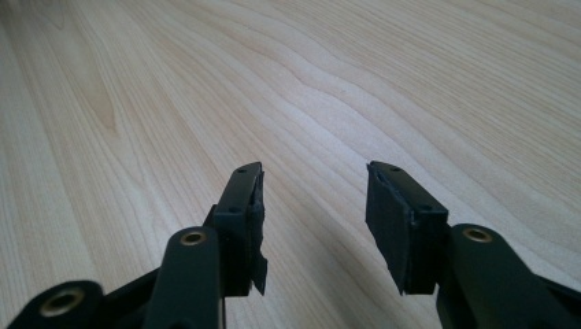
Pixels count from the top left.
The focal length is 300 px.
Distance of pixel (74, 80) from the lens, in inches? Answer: 8.5in.
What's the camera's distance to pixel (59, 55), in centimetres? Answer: 23.4cm.
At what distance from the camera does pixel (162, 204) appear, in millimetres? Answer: 153mm.
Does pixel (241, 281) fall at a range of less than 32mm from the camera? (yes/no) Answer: No.
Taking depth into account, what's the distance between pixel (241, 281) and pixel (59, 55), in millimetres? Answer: 261mm.
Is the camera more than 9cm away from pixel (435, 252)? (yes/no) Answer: No.
